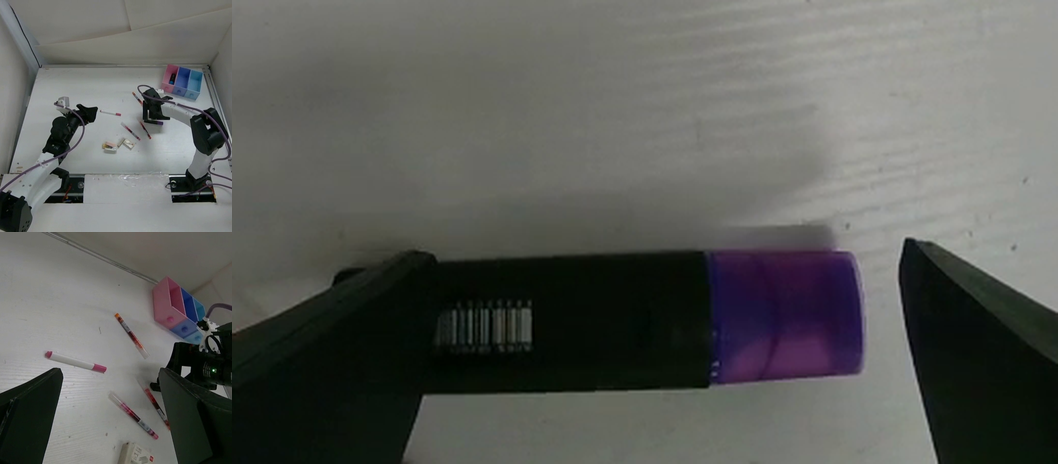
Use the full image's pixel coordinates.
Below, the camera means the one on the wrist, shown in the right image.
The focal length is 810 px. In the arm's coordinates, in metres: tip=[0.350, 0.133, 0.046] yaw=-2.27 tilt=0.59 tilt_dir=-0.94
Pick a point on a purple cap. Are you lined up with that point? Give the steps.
Purple cap: pixel (788, 318)
Spot straight below the gripper: (657, 225)
Offset right in the image: about 0.024 m
Offset up in the image: about -0.016 m
Image right, in the arm's axes = (cos(yaw), sin(yaw)) = (cos(-2.27), sin(-2.27)) = (-0.644, -0.765)
Image up, in the arm's axes = (-sin(yaw), cos(yaw)) = (0.765, -0.644)
Move = offset right * image right + offset up * image up = 0.024 * (-0.644, -0.765) + (-0.016) * (0.765, -0.644) = (-0.028, -0.008) m
Goal = tip + move = (0.350, 0.133) + (-0.028, -0.008) = (0.322, 0.125) m
Distance to move = sqrt((-0.028)^2 + (-0.008)^2) = 0.029 m
Lined up (within 0.02 m)? 0.029 >= 0.02, so no
